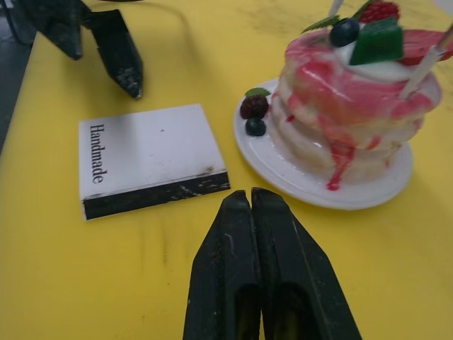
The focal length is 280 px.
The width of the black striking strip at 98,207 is 1.0 cm.
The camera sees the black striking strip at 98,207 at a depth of 15.1 cm.
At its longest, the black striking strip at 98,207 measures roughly 8.3 cm.
